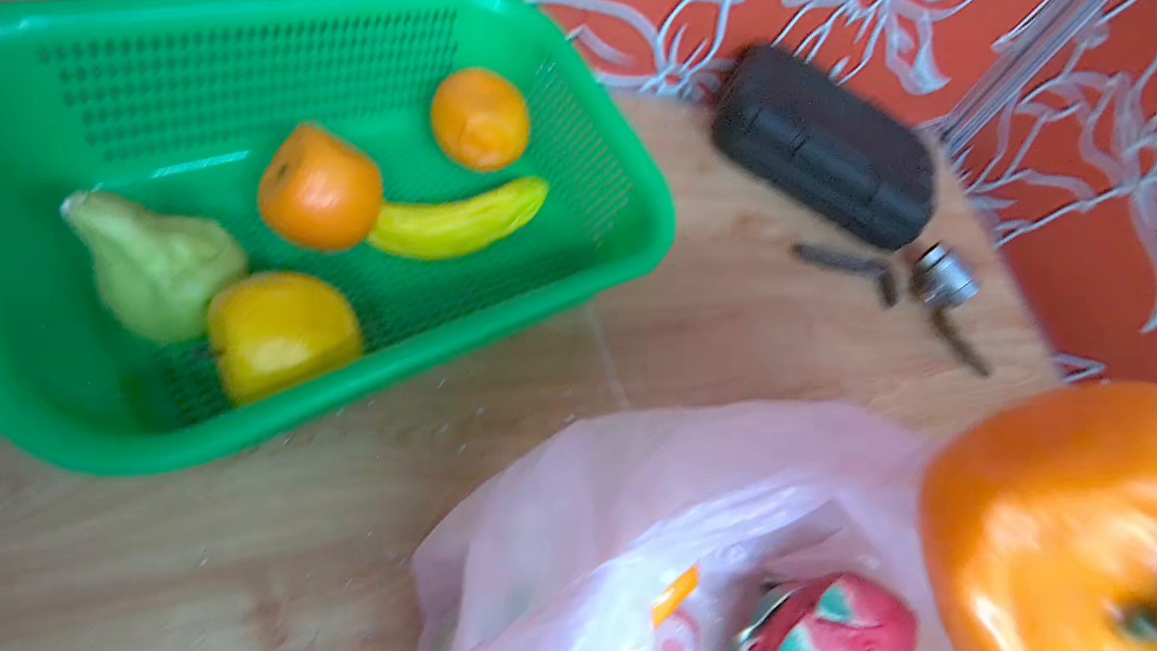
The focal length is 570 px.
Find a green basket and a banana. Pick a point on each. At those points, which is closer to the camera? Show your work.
Green basket: pixel (146, 96), depth ≈ 35.9 cm
Banana: pixel (453, 229), depth ≈ 41.9 cm
Depths: 35.9 < 41.9
Closer to the camera: green basket
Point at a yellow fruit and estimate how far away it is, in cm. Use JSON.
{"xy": [282, 321], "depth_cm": 30.4}
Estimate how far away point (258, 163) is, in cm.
41.8
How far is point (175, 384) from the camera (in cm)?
34.1
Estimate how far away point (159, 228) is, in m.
0.307
